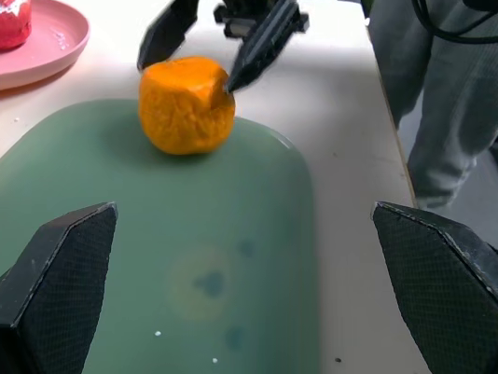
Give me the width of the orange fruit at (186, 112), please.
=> about 63 millimetres
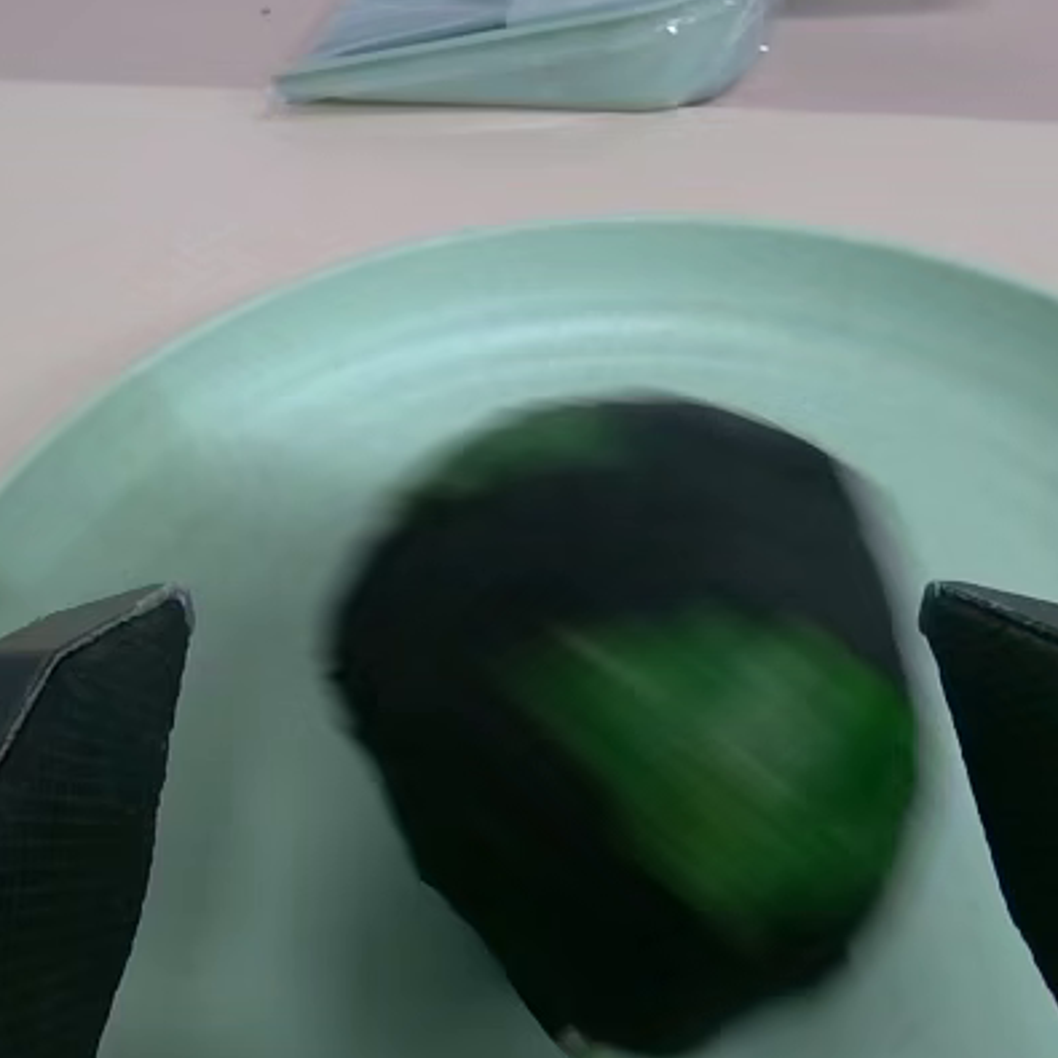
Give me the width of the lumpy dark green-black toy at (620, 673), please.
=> about 47 millimetres
